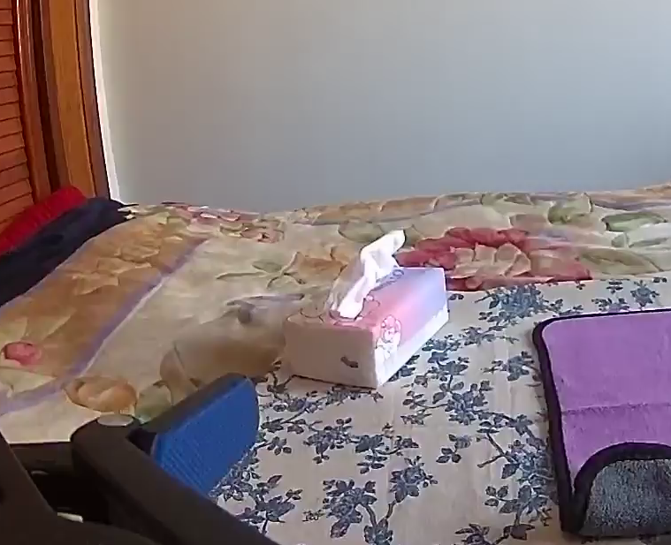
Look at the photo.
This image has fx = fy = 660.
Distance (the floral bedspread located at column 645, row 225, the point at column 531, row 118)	882 millimetres.
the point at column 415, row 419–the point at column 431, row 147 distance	1421 millimetres.
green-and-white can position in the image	No green-and-white can in this image.
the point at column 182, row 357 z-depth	668 millimetres.
